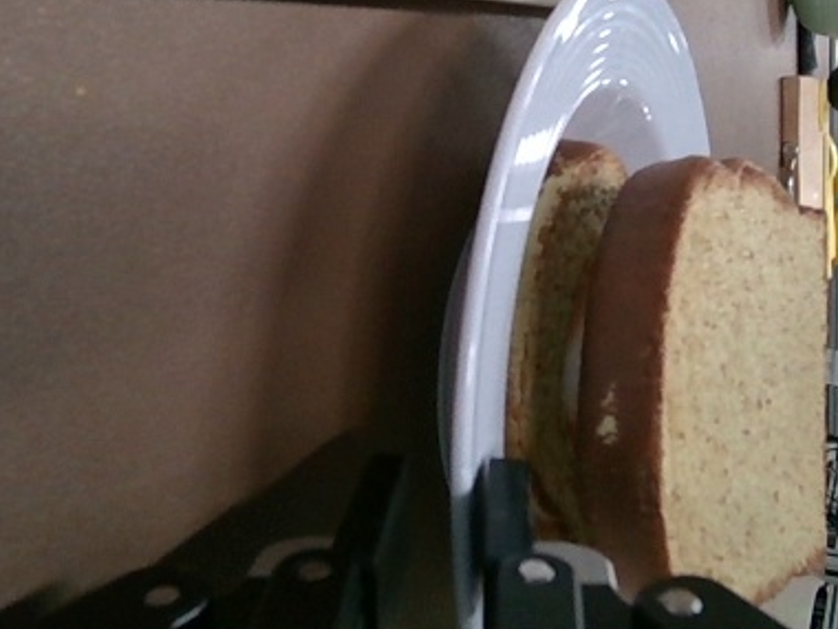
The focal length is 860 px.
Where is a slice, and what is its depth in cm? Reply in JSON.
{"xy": [585, 179], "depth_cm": 21.9}
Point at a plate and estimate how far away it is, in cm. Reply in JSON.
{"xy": [609, 71], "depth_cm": 22.7}
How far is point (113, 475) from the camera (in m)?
0.12
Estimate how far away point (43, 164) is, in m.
0.11
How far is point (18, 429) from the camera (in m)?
0.11
